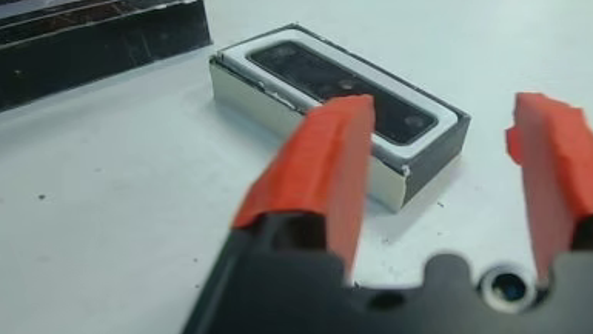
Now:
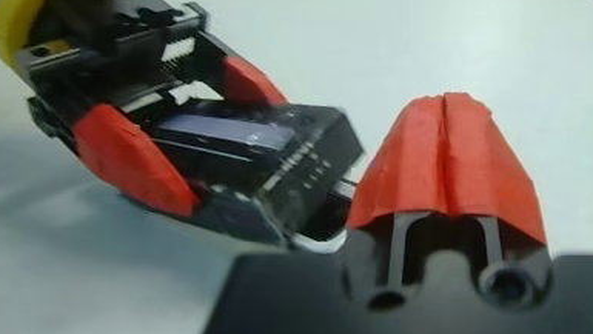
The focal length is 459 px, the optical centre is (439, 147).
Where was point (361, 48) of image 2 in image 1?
out of view
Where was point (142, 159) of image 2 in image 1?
moved
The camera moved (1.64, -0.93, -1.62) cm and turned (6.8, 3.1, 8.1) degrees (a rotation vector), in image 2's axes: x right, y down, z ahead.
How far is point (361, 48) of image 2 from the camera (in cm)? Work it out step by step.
In image 1: out of view, so can't triangulate
Estimated depth ≈ 39.6 cm
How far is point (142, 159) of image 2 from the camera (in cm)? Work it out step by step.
In image 1: it moved, so can't triangulate
Estimated depth ≈ 16.8 cm
